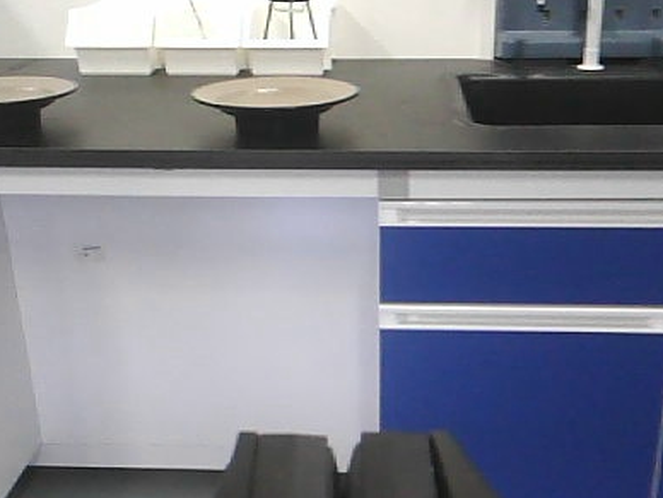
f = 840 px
### Would you say pixel x=70, y=168 lies more than 2.1 m from where the camera is?
[A] Yes
[B] No
B

### Is pixel x=530, y=165 nearer to the point the photo was taken from than pixel x=305, y=31?
[A] No
[B] Yes
B

### Give the depth of pixel x=118, y=416 relative to the camera.
[A] 0.77 m
[B] 0.36 m
[C] 1.65 m
C

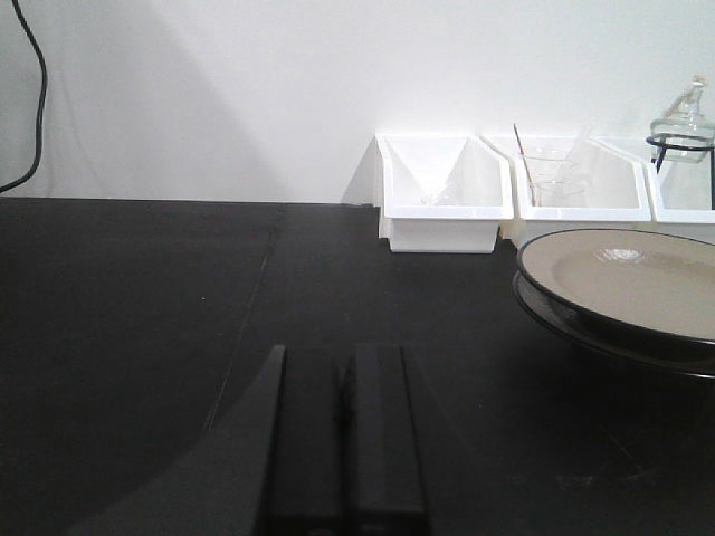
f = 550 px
### Would you say pixel x=615, y=382 lies more than 0.3 m from where the camera is?
[A] No
[B] Yes
B

### Is pixel x=230, y=498 nearer to the point the photo was taken from than pixel x=457, y=191?
[A] Yes
[B] No
A

### Give the depth of pixel x=373, y=251 relative to the camera.
[A] 0.69 m
[B] 0.32 m
A

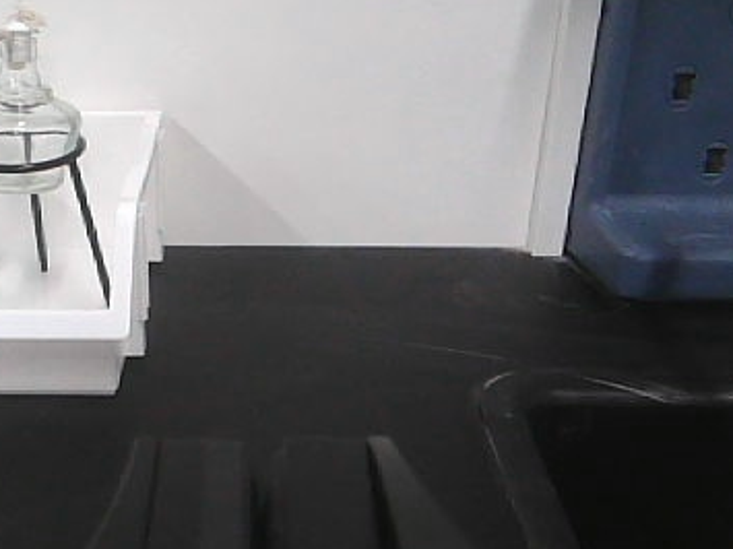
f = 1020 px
### Would you say pixel x=583, y=256 lies more than 0.42 m from where the camera is?
[A] Yes
[B] No
A

### Is pixel x=263, y=539 nearer to the point the photo was taken from than pixel x=383, y=89?
[A] No
[B] Yes
B

### Give the depth of pixel x=416, y=541 relative to the camera.
[A] 0.41 m
[B] 0.15 m
[C] 0.09 m
[D] 0.25 m
C

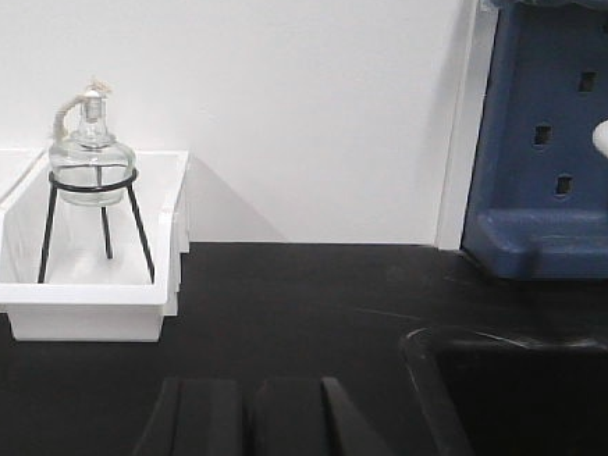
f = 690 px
### Would you say pixel x=241, y=423 lies more than 0.05 m from where the camera is?
[A] Yes
[B] No
A

### Is pixel x=80, y=364 nearer to the point the photo was taken from than pixel x=156, y=134?
[A] No
[B] Yes
B

### Give the depth of pixel x=462, y=446 relative to the camera.
[A] 0.24 m
[B] 0.51 m
B

